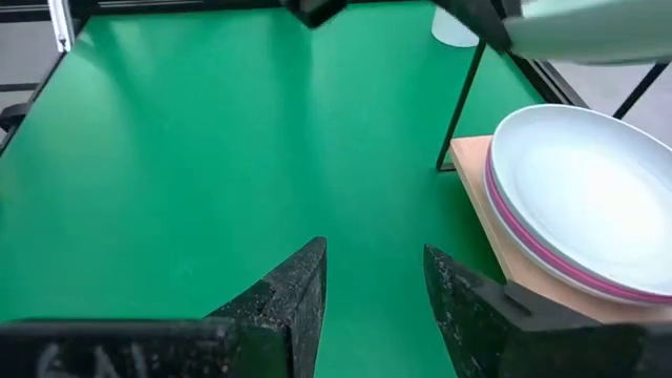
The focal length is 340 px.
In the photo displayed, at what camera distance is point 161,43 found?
1.777 feet

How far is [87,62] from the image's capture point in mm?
508

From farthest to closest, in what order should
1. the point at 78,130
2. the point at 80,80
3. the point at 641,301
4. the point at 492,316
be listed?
the point at 80,80
the point at 78,130
the point at 641,301
the point at 492,316

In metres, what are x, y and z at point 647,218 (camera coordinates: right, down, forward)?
(0.242, 0.022, 0.263)

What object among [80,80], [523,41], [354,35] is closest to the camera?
[523,41]

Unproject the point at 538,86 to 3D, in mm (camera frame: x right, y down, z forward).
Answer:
(290, -151, 488)

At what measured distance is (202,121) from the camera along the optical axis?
0.437m

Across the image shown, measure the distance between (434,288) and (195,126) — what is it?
1.349 ft

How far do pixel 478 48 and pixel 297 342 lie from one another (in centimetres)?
29.2

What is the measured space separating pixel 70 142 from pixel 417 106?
17.39 inches

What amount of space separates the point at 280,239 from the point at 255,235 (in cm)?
2.6

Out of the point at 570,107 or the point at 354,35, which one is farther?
the point at 354,35

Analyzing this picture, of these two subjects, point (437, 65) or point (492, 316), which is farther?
point (437, 65)

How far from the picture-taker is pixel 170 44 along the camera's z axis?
0.540 meters

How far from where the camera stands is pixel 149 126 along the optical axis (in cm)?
42.9

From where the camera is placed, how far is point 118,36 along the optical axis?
1.807ft

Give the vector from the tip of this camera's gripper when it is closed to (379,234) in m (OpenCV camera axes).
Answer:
(0.032, 0.026, 0.237)

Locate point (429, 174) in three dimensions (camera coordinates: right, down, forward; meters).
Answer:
(0.107, -0.018, 0.395)

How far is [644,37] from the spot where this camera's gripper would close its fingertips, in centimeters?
12.7

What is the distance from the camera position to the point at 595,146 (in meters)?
0.314

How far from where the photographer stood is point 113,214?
13.79 inches

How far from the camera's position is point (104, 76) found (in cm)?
48.8

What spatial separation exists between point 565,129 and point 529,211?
120mm

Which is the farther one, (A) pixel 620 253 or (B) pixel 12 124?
(B) pixel 12 124

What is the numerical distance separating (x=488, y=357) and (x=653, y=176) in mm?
334

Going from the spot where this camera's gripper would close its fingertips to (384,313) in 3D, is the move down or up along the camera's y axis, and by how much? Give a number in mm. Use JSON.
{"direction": "down", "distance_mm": 90}

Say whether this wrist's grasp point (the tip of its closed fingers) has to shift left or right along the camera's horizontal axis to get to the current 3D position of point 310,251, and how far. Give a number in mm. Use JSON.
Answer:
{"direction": "left", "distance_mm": 18}
